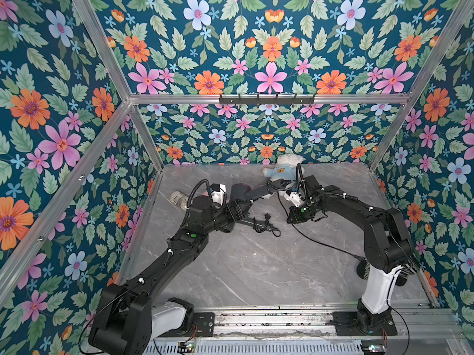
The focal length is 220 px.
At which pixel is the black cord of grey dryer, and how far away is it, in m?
(276, 232), 0.961 m
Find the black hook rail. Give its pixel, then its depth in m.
(258, 101), 0.922 m
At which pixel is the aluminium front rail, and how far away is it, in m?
(444, 324), 0.765 m
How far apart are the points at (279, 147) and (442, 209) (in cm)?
72.7
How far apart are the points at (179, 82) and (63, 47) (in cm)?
35.6
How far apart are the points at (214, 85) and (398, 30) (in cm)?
69.3
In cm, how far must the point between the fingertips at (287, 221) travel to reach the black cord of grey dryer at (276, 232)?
7.0
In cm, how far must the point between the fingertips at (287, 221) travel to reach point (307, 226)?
11.1
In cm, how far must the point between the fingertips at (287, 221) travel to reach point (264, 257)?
17.7
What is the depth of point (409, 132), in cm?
98.5
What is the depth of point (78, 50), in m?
0.71
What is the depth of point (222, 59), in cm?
83.8
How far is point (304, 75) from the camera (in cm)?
88.7
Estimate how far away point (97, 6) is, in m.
0.72
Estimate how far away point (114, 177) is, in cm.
89.5
